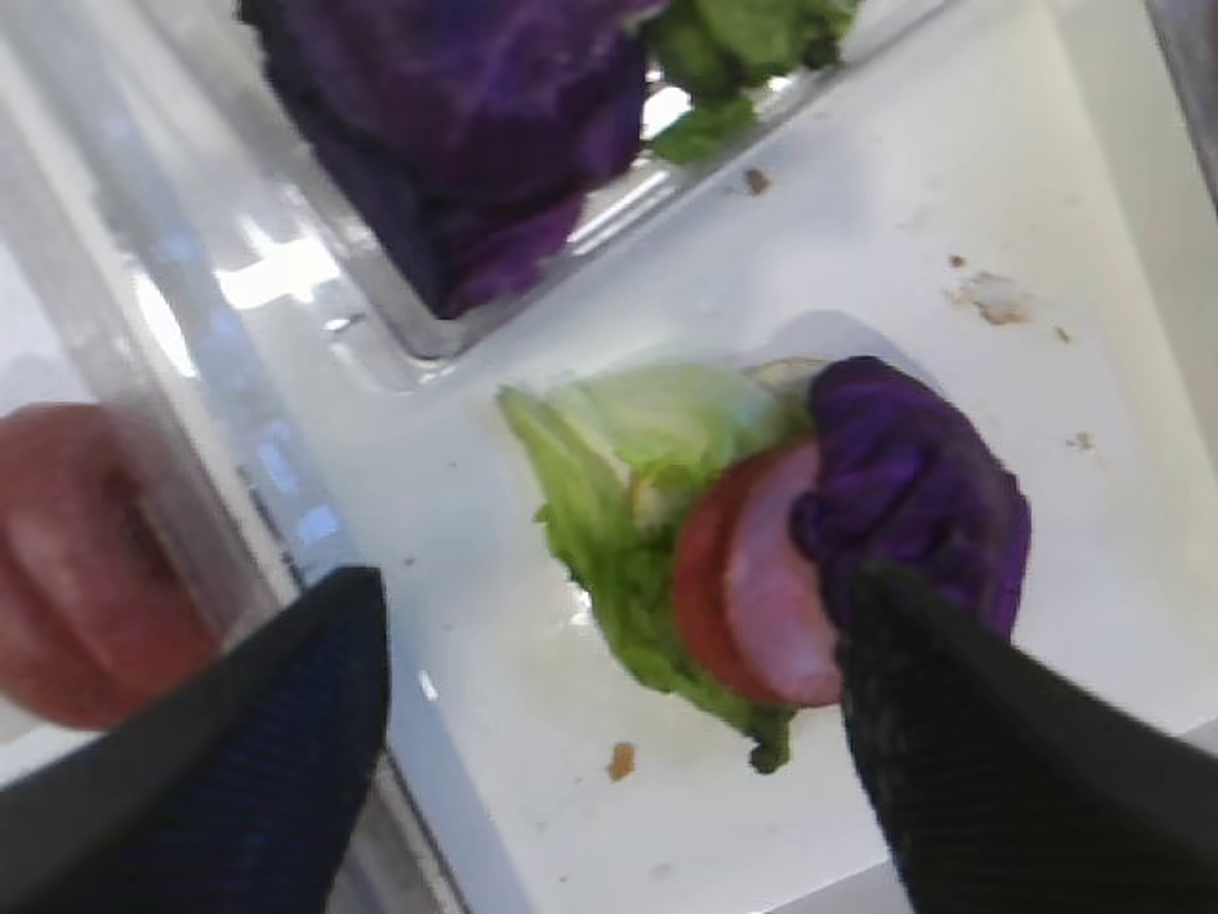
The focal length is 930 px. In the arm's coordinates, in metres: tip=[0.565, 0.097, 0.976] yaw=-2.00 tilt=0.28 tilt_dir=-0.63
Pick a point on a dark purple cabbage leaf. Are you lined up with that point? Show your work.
Dark purple cabbage leaf: pixel (916, 494)
Spot straight below the gripper: (582, 474)
Offset right in the image ≈ 0.073 m
Offset up in the image ≈ 0.002 m
Image right, in the arm's axes = (cos(yaw), sin(yaw)) = (cos(-2.00), sin(-2.00)) = (-0.416, -0.909)
Image up, in the arm's axes = (-sin(yaw), cos(yaw)) = (0.909, -0.416)
Move = offset right × image right + offset up × image up = 0.073 × (-0.416, -0.909) + 0.002 × (0.909, -0.416) = (-0.029, -0.067) m
Goal = tip + move = (0.565, 0.097) + (-0.029, -0.067) = (0.536, 0.030) m
Distance to move = √((-0.029)² + (-0.067)²) = 0.073 m
Lined up (within 0.02 m)? 0.073 ≥ 0.02, so no
